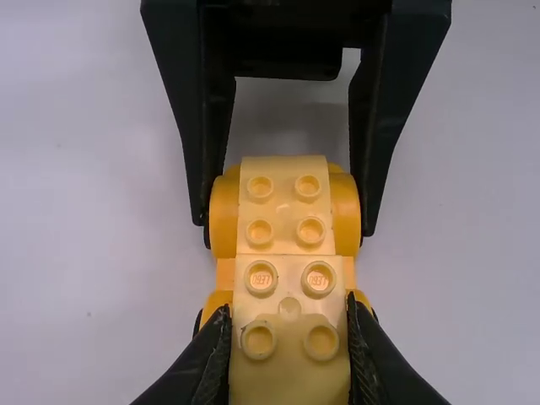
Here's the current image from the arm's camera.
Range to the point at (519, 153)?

0.167 metres.

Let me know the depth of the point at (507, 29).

0.208 metres.

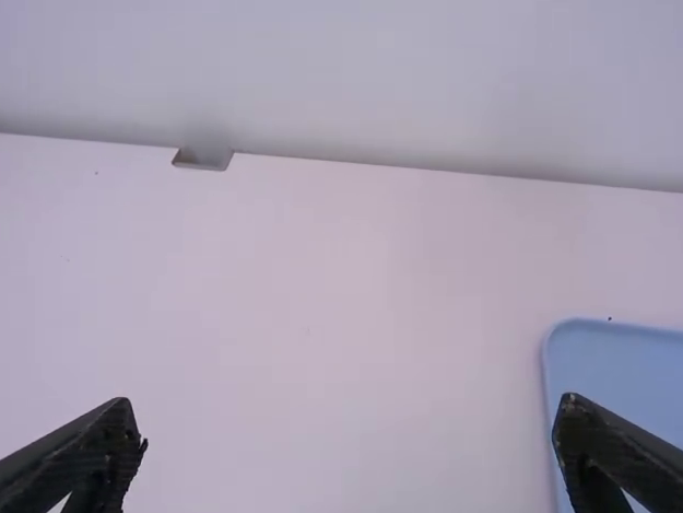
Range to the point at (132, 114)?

0.503 metres.

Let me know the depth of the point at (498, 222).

0.419 metres.

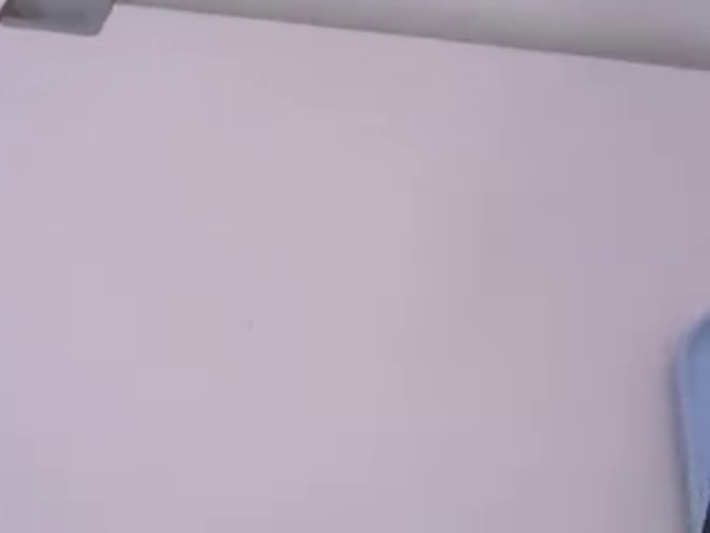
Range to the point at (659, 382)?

0.366 metres.

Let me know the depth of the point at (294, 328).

0.374 metres.

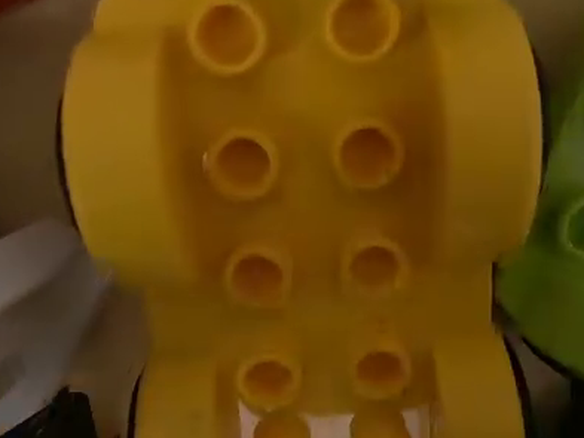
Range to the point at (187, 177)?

0.067 metres.

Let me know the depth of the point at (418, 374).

0.080 metres.

